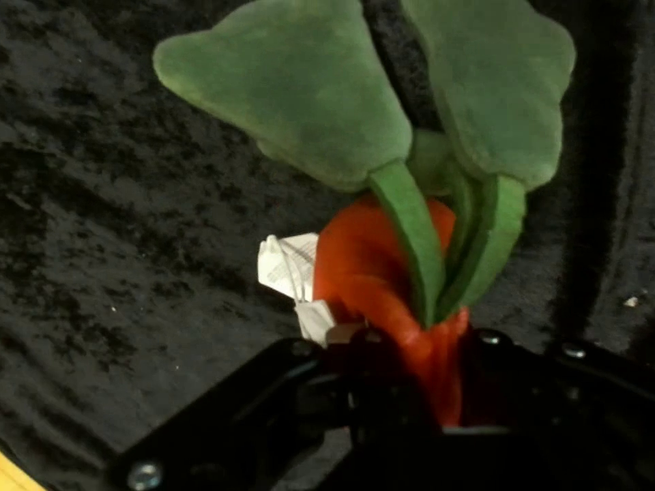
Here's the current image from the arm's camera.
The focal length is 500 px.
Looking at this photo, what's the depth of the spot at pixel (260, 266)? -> 21.8 centimetres.
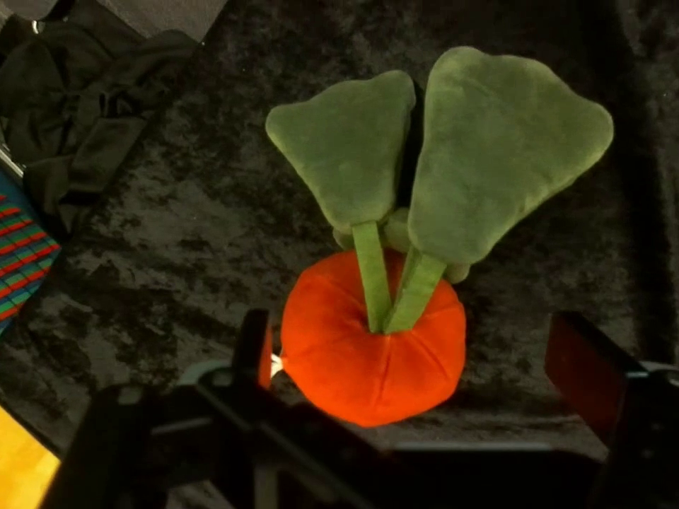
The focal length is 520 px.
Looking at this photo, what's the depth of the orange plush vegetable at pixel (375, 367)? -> 19.6 centimetres.
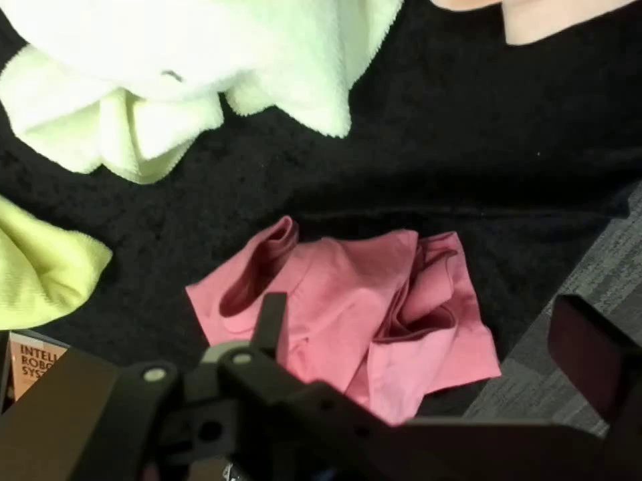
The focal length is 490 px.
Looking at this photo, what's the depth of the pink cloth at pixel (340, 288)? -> 29.3 centimetres.
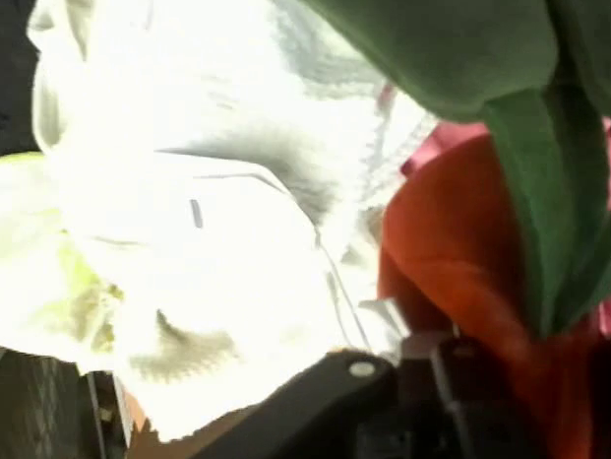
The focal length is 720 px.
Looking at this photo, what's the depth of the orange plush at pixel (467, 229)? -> 14.1 centimetres.
